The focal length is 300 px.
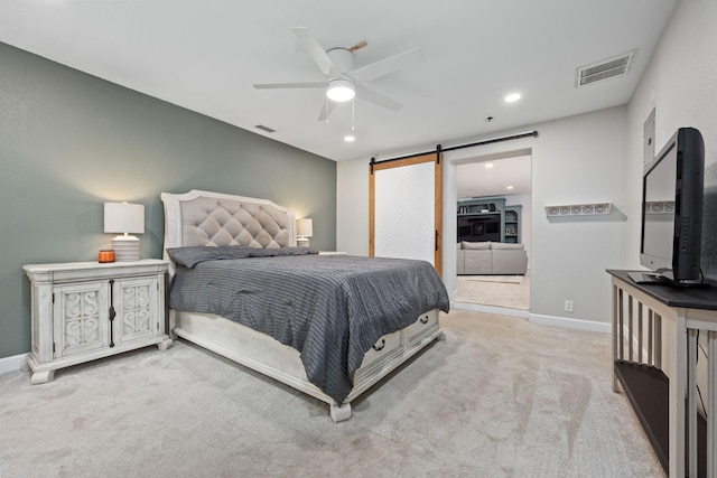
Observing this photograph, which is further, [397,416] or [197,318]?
[197,318]

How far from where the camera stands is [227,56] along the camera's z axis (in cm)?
245

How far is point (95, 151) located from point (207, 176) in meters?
1.06

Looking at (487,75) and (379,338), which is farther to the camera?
(487,75)

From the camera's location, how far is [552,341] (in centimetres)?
300

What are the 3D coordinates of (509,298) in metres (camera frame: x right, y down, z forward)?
(2.48, 0.98, 4.92)

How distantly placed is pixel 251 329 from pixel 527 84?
10.8 feet

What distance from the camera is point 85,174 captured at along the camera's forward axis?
2.71 meters

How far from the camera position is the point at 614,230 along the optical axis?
132 inches

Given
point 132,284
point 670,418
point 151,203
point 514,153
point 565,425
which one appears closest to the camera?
point 670,418

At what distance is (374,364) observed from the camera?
206 cm

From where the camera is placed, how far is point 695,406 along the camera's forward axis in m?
1.03

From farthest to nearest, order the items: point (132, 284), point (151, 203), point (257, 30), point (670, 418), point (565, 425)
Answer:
point (151, 203) > point (132, 284) > point (257, 30) > point (565, 425) > point (670, 418)

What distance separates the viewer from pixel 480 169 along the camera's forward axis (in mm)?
6973

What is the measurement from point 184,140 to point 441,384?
3.61m

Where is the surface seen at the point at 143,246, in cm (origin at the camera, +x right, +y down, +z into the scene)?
(-223, 8, 312)

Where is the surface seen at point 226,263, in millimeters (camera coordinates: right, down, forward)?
(-1159, 217, 2639)

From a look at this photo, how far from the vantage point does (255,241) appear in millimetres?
3932

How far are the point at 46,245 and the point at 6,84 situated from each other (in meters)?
1.27

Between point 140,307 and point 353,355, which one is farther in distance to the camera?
point 140,307

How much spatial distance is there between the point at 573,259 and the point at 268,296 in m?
3.52

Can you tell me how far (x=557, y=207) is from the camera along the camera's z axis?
11.8 feet

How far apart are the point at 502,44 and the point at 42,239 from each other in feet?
13.1
